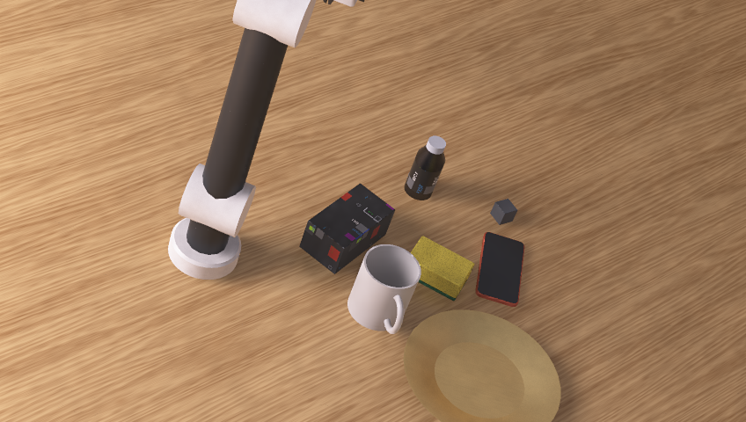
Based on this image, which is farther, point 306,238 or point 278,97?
point 278,97

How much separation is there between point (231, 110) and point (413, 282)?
15.83 inches

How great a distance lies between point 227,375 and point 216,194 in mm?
259

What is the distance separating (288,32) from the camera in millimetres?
1866

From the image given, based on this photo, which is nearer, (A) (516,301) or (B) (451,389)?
(B) (451,389)

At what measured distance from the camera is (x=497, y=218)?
7.874 ft

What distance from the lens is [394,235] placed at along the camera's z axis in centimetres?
231.7

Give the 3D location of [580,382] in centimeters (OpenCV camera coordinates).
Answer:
(31.9, 26.5, 220.0)

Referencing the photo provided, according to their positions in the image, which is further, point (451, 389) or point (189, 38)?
point (189, 38)

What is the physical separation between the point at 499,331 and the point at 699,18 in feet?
3.658

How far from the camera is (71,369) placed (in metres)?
1.966

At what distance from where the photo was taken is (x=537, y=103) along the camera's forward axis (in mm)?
2662

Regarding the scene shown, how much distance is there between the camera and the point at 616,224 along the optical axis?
8.138ft

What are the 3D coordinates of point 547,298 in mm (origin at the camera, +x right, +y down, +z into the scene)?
(282, 142, 2309)

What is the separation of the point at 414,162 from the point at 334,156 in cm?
14.5

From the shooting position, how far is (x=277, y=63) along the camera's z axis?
1.927 m

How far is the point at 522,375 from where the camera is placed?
2172mm

